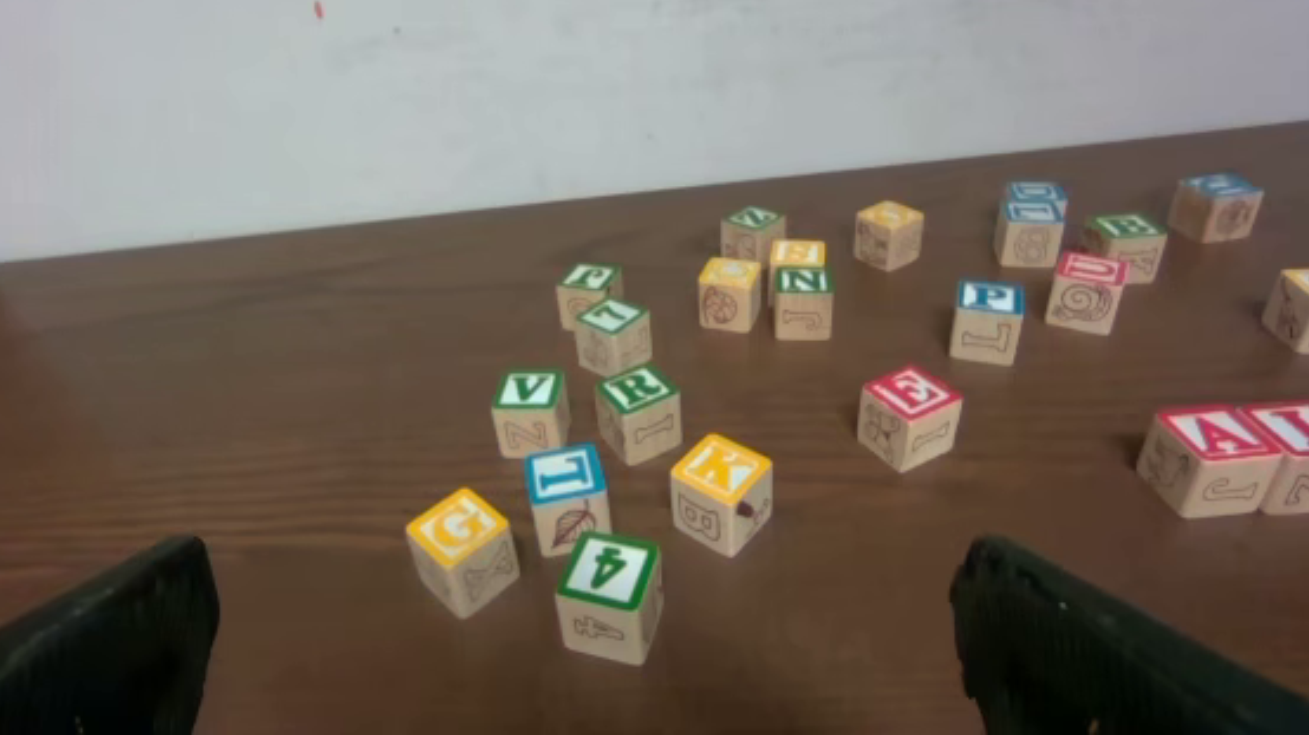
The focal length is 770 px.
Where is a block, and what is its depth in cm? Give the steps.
Pixel: (459, 535)
Endpoints: (433, 508), (497, 594)
Size in the image = √((497 − 433)² + (594 − 508)²) = 107 px
Physical size ≈ 4.1 cm
Depth = focal length × physical size / size in the image = 770 × 4.1 / 107 = 29.5 cm
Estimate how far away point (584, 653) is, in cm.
27.2
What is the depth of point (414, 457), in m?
0.37
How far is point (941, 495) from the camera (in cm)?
31.5
